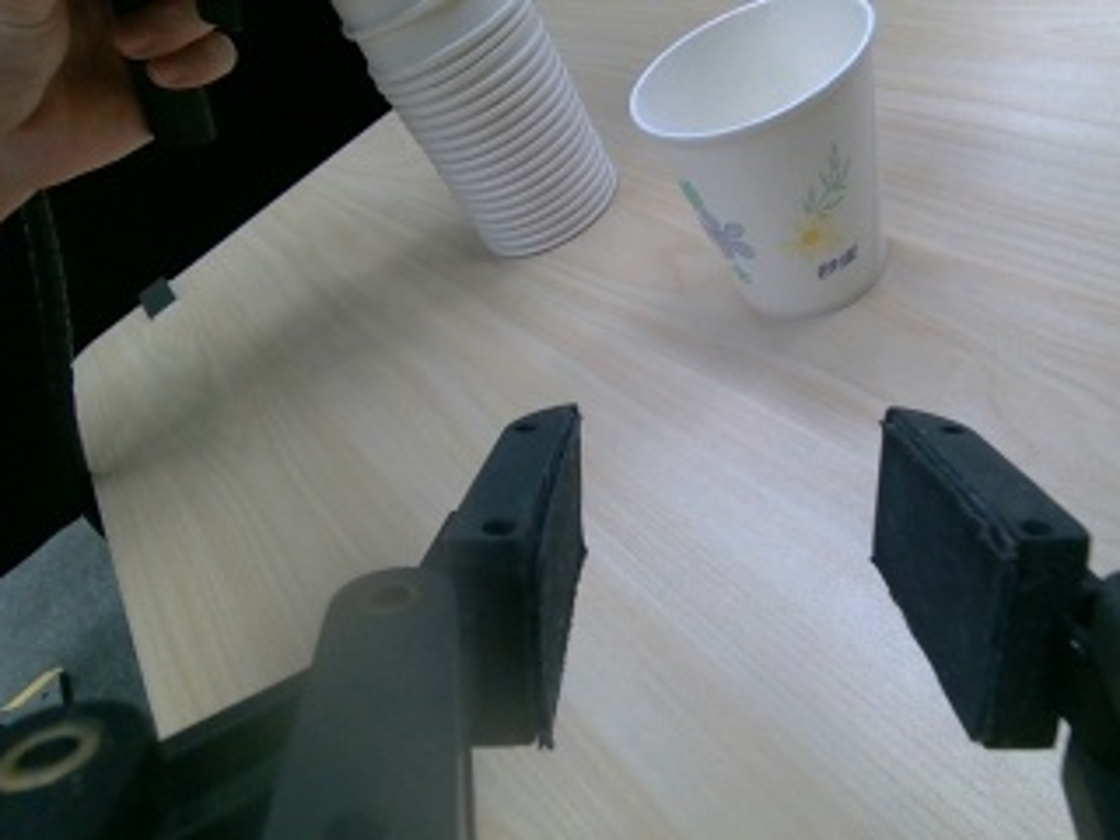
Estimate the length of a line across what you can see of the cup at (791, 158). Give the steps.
Real size ≈ 6.0 cm
Opposite edges: (669, 164), (875, 155)
Apparent size = √((875 − 669)² + (164 − 155)²) = 206 px
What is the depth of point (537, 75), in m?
0.305
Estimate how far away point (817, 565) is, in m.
0.200
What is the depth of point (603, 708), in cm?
19.7
